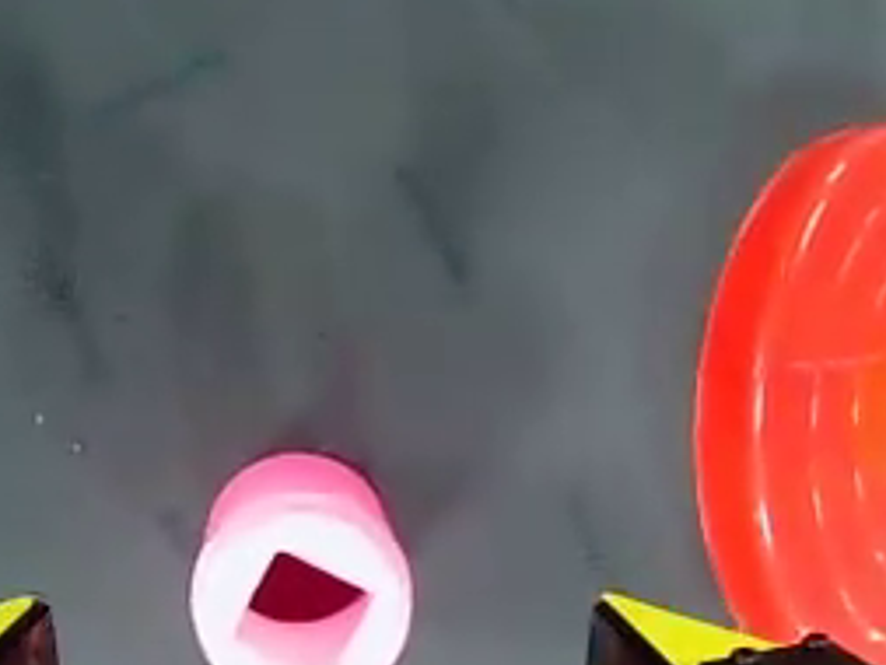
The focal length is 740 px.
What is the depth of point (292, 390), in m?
0.158
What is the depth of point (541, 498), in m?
0.161
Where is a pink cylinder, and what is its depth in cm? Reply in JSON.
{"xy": [330, 638], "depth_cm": 11.0}
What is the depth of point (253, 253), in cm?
15.8
